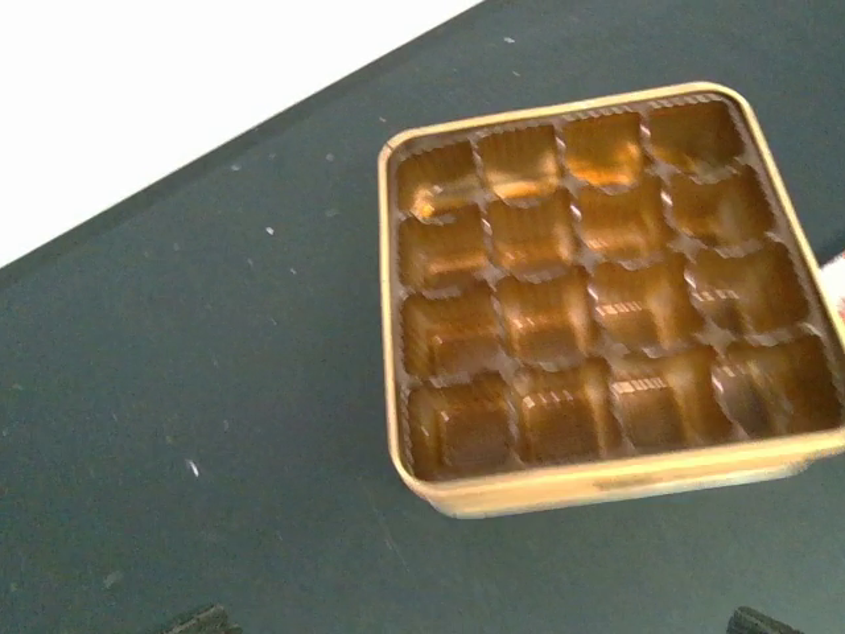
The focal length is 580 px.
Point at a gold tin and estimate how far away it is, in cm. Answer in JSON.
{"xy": [622, 362], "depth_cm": 23.8}
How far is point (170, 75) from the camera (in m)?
0.348
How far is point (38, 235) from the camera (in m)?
0.378
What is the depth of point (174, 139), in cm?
38.0
